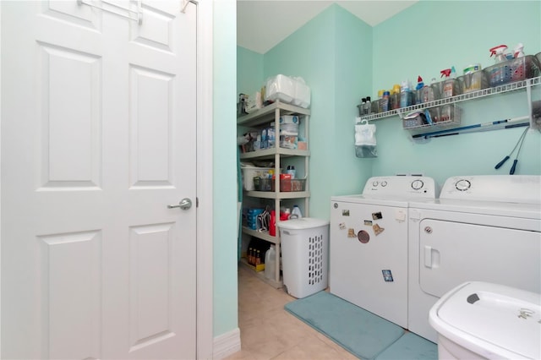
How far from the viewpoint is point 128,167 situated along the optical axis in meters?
1.14

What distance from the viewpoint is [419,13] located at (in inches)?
85.7

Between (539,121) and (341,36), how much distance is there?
1636 millimetres

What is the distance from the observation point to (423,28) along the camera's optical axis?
2158 mm

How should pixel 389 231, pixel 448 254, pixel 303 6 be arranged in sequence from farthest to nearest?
pixel 303 6 > pixel 389 231 > pixel 448 254

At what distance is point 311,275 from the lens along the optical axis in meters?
2.14

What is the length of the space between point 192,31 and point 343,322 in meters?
2.12

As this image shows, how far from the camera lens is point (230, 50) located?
1424 mm

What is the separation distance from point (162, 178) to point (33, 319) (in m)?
0.75

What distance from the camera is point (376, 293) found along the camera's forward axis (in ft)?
5.84

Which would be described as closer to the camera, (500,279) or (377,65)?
(500,279)

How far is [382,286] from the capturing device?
1741mm

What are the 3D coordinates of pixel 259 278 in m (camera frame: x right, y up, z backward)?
(-0.12, -1.05, -2.51)

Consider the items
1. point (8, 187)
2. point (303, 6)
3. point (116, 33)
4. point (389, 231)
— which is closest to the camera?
point (8, 187)

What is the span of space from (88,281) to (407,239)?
72.6 inches

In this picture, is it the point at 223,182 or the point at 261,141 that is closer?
the point at 223,182

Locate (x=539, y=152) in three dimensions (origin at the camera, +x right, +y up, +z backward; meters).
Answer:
(1.81, 0.19, -1.58)

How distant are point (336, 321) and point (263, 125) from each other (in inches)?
87.7

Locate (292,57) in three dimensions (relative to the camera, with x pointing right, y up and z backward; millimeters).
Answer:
(258, 1419, -2711)

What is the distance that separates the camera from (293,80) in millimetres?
2340

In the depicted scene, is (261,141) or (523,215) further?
(261,141)

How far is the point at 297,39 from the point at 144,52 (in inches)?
77.5

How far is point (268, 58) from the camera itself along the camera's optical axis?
3.11 metres
